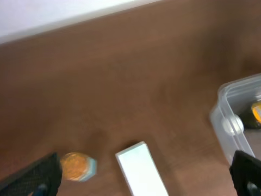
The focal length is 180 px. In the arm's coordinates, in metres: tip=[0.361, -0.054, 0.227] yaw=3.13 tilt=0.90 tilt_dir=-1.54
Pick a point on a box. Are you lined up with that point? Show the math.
Box: at (138, 166)
Where the gripper would land if lowered vertically: (152, 175)
Offset right in the picture ≈ -0.023 m
Offset up in the picture ≈ 0.013 m
Picture right, in the arm's axes = (cos(yaw), sin(yaw)) = (cos(3.13), sin(3.13)) = (-1.000, 0.012)
Picture up, in the arm's axes = (-sin(yaw), cos(yaw)) = (-0.012, -1.000)
Move = offset right × picture right + offset up × picture up = -0.023 × (-1.000, 0.012) + 0.013 × (-0.012, -1.000) = (0.023, -0.013) m
Goal = tip + move = (0.361, -0.054) + (0.023, -0.013) = (0.384, -0.067) m
Distance to move = √(0.023² + (-0.013)²) = 0.026 m
Lined up (within 0.02 m)? 0.026 ≥ 0.02, so no
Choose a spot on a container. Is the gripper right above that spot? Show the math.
Container: at (221, 118)
Where the gripper would land if lowered vertically: (152, 175)
Offset right in the picture ≈ 0.111 m
Offset up in the picture ≈ 0.085 m
Picture right, in the arm's axes = (cos(yaw), sin(yaw)) = (cos(3.13), sin(3.13)) = (-1.000, 0.012)
Picture up, in the arm's axes = (-sin(yaw), cos(yaw)) = (-0.012, -1.000)
Move = offset right × picture right + offset up × picture up = 0.111 × (-1.000, 0.012) + 0.085 × (-0.012, -1.000) = (-0.112, -0.084) m
Goal = tip + move = (0.361, -0.054) + (-0.112, -0.084) = (0.249, -0.138) m
Distance to move = √((-0.112)² + (-0.084)²) = 0.140 m
Lined up (within 0.02 m)? 0.140 ≥ 0.02, so no
